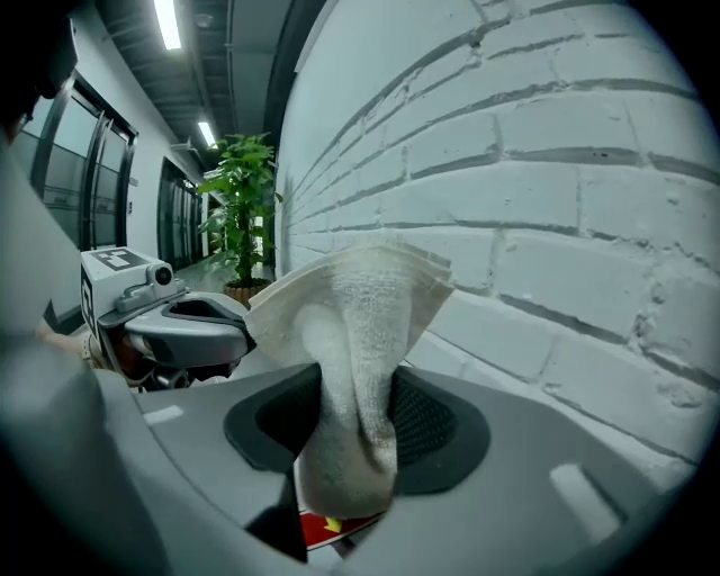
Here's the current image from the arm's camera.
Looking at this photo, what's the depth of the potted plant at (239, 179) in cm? 76.7 cm
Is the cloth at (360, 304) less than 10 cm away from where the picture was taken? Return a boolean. true
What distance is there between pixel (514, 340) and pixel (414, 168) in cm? 21.1 cm
